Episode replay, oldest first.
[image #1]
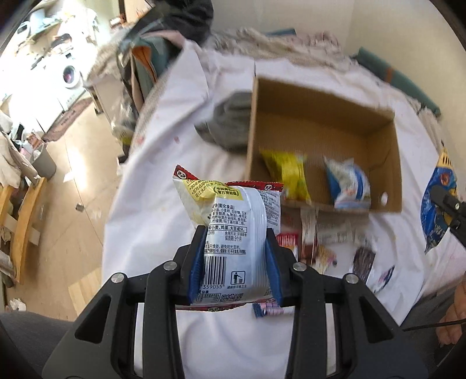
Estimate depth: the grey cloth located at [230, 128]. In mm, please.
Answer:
Around 353 millimetres.
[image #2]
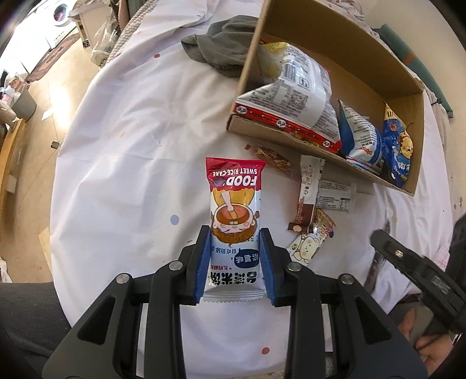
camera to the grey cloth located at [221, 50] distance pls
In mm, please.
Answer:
Around 212 millimetres.
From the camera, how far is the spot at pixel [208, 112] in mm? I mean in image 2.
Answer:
Around 214 millimetres.
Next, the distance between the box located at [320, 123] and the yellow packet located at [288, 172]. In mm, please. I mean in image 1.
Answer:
Around 162 millimetres.
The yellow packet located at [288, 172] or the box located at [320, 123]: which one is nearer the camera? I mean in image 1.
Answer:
The yellow packet.
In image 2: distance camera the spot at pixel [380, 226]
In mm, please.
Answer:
Around 224 millimetres.
